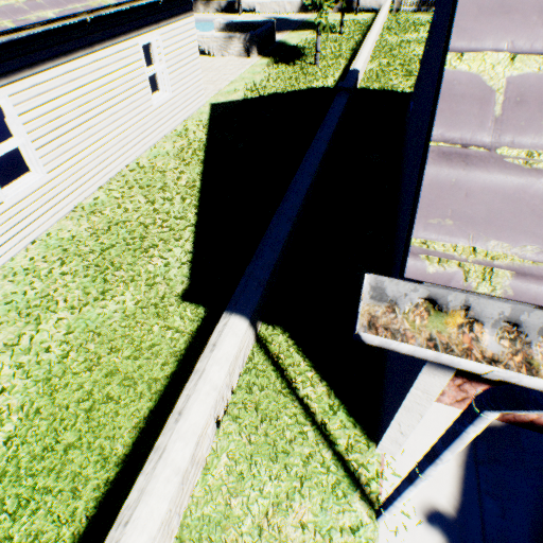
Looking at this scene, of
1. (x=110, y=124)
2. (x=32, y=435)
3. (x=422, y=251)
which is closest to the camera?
(x=422, y=251)

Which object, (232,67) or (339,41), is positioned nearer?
(232,67)

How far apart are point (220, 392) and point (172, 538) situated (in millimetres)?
1353

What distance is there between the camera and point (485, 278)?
1.11 meters

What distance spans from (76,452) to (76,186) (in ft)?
18.6

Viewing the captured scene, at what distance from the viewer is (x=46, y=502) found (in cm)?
359

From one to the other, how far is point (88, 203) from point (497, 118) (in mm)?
8175

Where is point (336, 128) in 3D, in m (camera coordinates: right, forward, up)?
(1.73, 9.04, 3.87)

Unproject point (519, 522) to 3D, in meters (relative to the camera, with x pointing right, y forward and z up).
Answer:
(2.38, 3.63, -2.41)

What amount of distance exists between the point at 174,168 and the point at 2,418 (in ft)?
20.8

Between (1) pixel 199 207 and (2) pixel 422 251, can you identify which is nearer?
(2) pixel 422 251

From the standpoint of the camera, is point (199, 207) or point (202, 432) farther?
point (199, 207)

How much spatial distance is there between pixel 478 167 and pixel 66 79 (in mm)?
7939

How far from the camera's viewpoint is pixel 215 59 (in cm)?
1618

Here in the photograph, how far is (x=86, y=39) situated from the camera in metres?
6.56

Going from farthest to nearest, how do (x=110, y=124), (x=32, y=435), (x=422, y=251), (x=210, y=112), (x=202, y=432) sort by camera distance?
(x=210, y=112), (x=110, y=124), (x=32, y=435), (x=202, y=432), (x=422, y=251)

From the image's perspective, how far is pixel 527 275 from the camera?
1088 millimetres

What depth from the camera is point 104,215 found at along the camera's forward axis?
7051mm

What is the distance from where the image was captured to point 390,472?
390 cm

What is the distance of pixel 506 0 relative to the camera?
3.86ft

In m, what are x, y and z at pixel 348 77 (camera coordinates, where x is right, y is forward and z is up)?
(2.50, 10.95, 6.40)

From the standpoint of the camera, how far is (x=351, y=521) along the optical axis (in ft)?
11.8

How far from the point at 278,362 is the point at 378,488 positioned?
1735 millimetres
